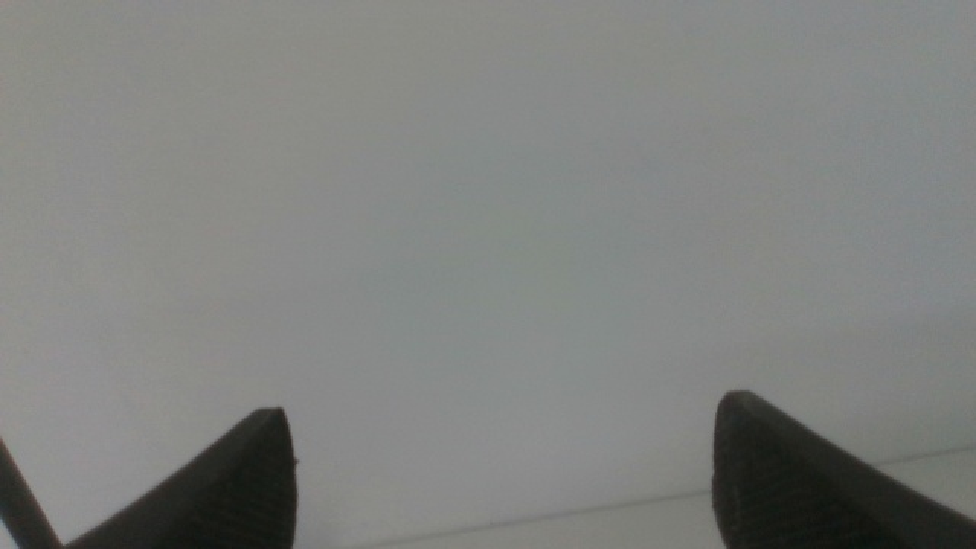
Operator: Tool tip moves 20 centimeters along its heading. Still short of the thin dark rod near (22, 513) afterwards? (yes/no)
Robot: yes
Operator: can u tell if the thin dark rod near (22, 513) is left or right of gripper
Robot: left
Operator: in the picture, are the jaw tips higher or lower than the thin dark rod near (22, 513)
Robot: higher
